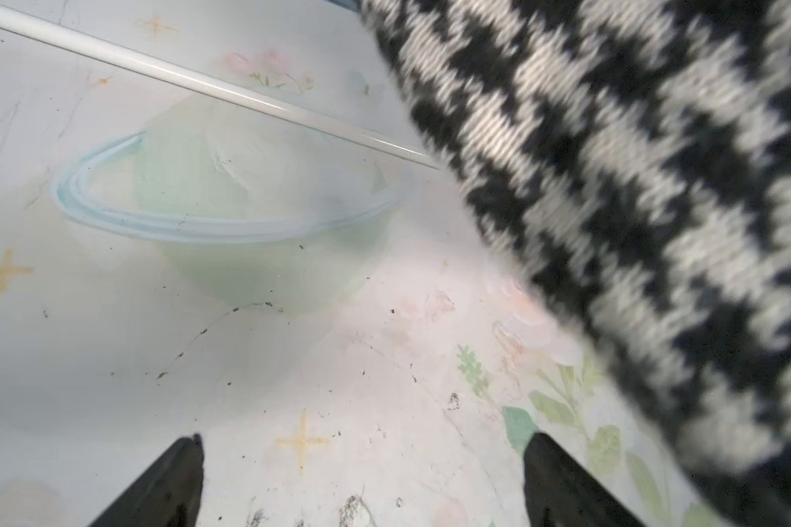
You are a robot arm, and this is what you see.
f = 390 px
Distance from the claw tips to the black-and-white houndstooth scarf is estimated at 10.6 cm.
